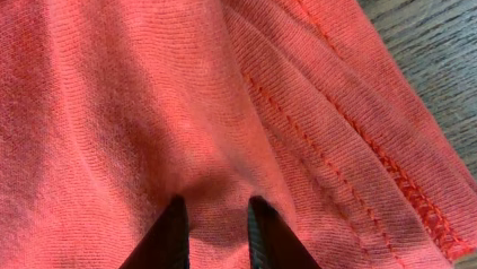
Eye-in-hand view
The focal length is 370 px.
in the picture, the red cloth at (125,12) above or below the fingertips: above
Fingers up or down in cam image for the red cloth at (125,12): up
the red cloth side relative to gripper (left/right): left
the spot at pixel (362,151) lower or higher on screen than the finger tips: higher
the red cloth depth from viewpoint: 0.075 m
